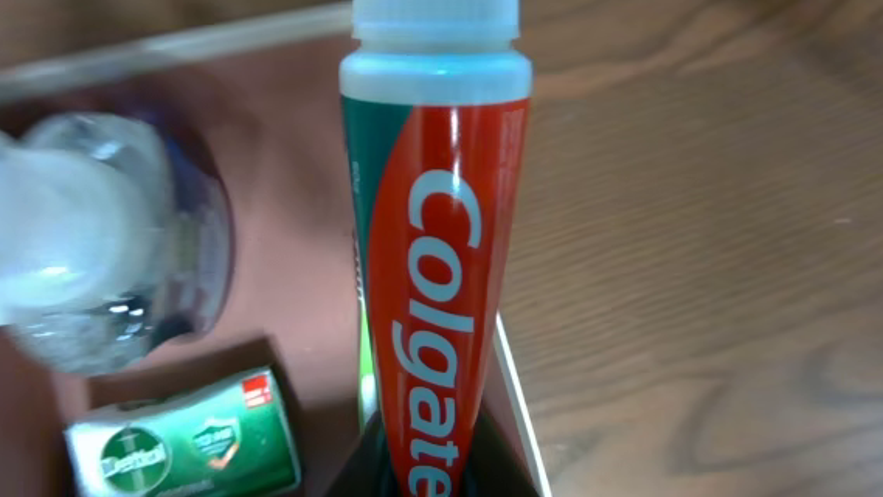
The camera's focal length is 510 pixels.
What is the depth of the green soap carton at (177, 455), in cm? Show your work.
Physical span ≈ 8.6 cm
Endpoints: (79, 482), (287, 425)
Apparent span = √((287 - 79)² + (482 - 425)²) = 216 px
Depth = focal length × physical span / apparent span = 510 × 8.6 / 216 = 20.3 cm
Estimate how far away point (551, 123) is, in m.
0.280
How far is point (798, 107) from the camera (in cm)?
30.6
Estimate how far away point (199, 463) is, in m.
0.211
